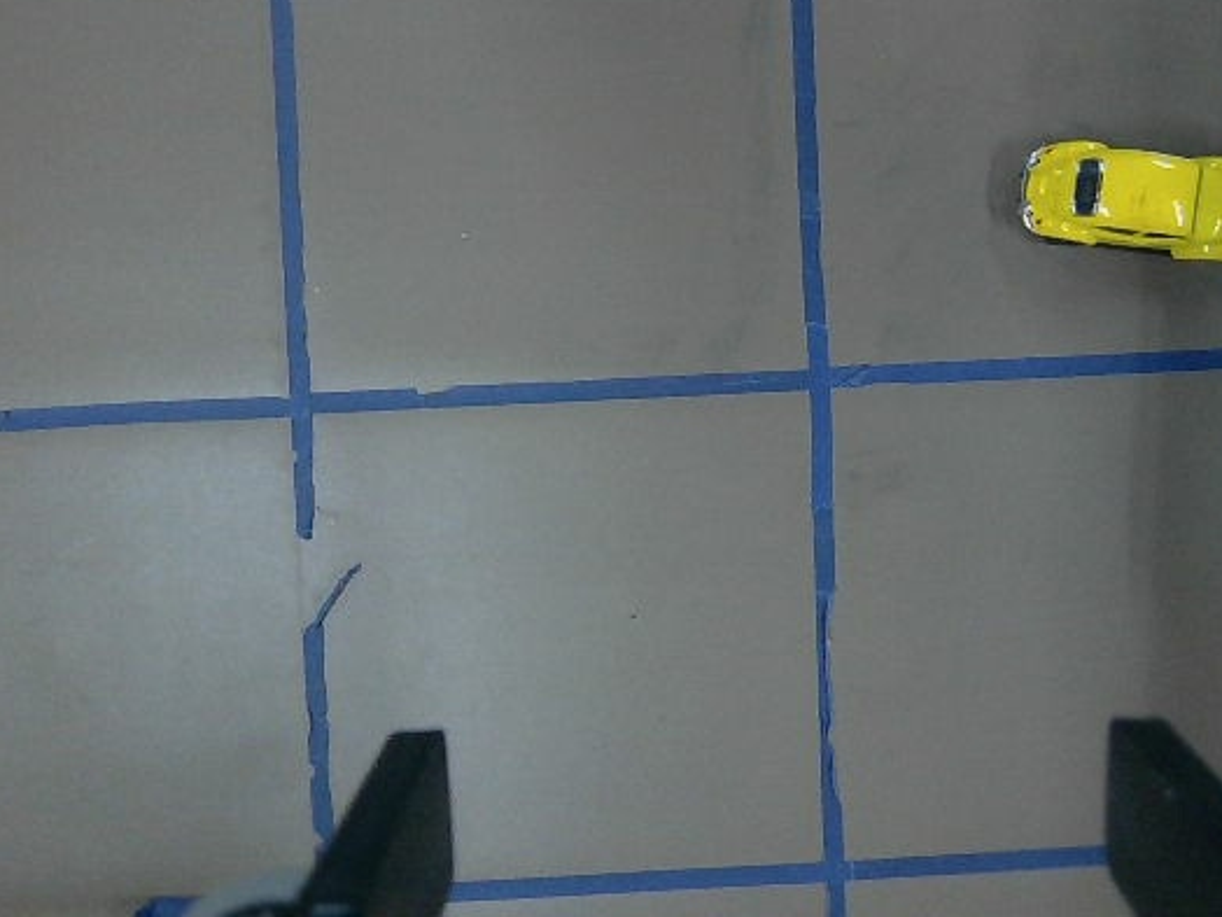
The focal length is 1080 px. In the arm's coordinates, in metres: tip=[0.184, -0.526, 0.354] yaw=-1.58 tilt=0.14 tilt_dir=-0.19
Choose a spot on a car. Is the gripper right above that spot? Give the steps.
Car: pixel (1141, 201)
Going straight down, the gripper lands at: (701, 499)
Offset right in the image ≈ 0.197 m
Offset up in the image ≈ 0.131 m
Image right, in the arm's axes = (cos(yaw), sin(yaw)) = (cos(-1.58), sin(-1.58)) = (-0.009, -1.000)
Image up, in the arm's axes = (-sin(yaw), cos(yaw)) = (1.000, -0.009)
Move = offset right × image right + offset up × image up = 0.197 × (-0.009, -1.000) + 0.131 × (1.000, -0.009) = (0.129, -0.198) m
Target = tip + move = (0.184, -0.526) + (0.129, -0.198) = (0.313, -0.724) m
Length of the move = √(0.129² + (-0.198)²) = 0.236 m
Lined up (within 0.02 m)? 0.236 ≥ 0.02, so no
